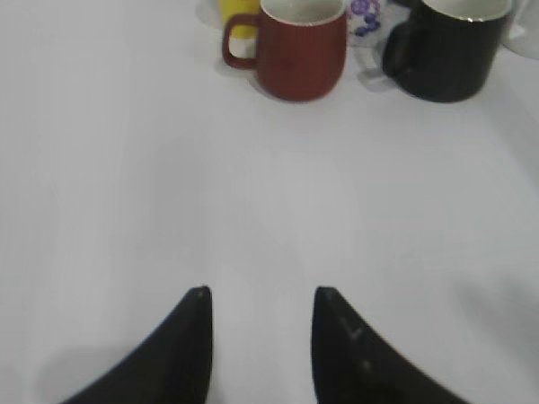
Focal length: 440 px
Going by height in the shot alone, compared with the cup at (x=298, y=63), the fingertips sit lower.
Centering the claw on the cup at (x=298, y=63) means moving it 38 mm to the right and 45 mm up.
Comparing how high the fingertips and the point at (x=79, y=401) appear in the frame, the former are higher.
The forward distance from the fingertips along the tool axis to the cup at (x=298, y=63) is 316 mm.
